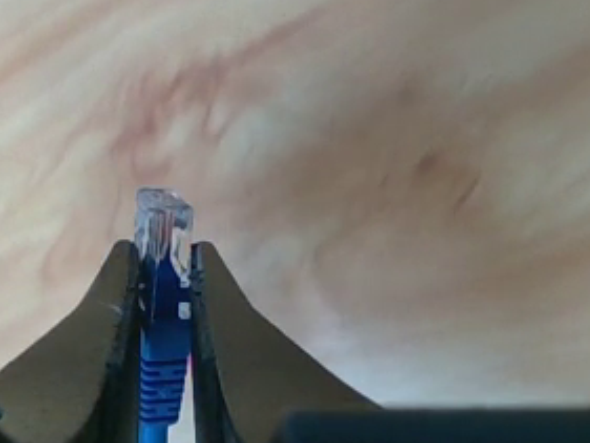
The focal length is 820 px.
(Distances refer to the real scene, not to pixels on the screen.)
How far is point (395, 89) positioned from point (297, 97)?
0.81 inches

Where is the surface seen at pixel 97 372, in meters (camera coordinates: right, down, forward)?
(-0.022, 0.017, 0.090)

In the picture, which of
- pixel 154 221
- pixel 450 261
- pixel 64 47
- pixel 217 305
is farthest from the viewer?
pixel 64 47

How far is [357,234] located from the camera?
169 mm

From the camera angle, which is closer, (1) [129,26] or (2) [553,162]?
(2) [553,162]

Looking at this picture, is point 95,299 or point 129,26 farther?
point 129,26

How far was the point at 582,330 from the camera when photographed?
0.511 feet

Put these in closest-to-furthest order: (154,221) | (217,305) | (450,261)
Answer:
(217,305) → (154,221) → (450,261)

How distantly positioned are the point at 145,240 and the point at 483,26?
0.239 ft

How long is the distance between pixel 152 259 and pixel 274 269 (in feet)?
0.14

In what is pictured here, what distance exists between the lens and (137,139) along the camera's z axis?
0.607ft

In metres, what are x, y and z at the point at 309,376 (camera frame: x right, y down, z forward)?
(0.001, 0.017, 0.092)

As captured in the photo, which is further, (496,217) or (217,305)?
(496,217)

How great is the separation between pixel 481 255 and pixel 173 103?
2.85 inches

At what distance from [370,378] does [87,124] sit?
87 mm

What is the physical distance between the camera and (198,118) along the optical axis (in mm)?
178

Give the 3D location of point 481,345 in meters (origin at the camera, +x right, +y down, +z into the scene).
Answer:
(0.035, 0.023, 0.163)

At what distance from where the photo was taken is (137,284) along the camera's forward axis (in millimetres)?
128

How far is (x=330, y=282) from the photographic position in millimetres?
173

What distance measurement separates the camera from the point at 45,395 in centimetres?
8.2

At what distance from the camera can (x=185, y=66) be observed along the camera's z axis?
17.7 centimetres

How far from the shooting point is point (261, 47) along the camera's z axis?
17.0 centimetres
